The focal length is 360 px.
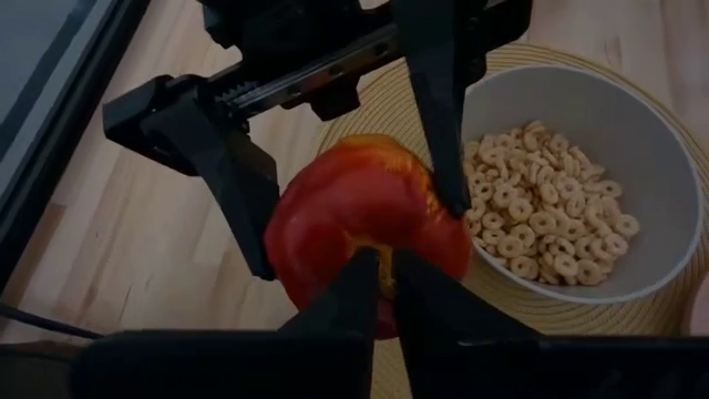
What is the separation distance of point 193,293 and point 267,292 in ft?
0.178

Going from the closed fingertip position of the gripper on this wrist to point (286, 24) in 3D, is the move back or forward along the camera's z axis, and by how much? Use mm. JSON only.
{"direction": "forward", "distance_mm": 27}

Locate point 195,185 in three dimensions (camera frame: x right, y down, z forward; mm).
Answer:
(-132, -14, 292)

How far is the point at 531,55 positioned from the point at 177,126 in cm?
33.6

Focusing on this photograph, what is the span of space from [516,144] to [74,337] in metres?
0.357

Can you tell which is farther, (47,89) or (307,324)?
(47,89)

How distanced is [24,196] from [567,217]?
1.314 ft

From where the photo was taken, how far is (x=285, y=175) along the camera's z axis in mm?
297

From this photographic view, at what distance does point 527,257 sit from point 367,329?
0.222m

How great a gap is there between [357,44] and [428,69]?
0.042 meters

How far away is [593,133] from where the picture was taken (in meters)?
0.279

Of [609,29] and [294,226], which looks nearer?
[294,226]

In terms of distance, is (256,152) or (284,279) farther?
(256,152)

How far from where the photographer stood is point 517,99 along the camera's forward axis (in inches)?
10.87

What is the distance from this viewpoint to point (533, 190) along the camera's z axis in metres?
0.262

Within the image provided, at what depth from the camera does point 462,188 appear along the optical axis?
0.368ft

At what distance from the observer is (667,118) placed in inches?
12.75

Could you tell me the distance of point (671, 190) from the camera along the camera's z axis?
0.798 feet

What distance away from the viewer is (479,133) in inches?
11.29

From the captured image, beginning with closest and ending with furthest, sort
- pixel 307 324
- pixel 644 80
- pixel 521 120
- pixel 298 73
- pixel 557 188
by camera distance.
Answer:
1. pixel 307 324
2. pixel 298 73
3. pixel 557 188
4. pixel 521 120
5. pixel 644 80

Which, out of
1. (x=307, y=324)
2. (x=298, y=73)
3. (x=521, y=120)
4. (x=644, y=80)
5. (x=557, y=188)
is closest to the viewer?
(x=307, y=324)

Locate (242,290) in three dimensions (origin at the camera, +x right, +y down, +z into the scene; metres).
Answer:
(-0.084, 0.065, 0.263)

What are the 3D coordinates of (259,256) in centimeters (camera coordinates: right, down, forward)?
(-3.4, 1.9, 12.4)

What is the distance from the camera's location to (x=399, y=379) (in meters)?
0.245

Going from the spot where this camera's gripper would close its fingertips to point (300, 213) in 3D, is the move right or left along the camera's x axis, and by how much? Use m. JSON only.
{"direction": "left", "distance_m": 0.027}

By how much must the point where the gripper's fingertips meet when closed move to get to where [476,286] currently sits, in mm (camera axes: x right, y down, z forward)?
(79, 43, 157)

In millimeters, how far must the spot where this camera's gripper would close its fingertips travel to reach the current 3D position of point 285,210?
37
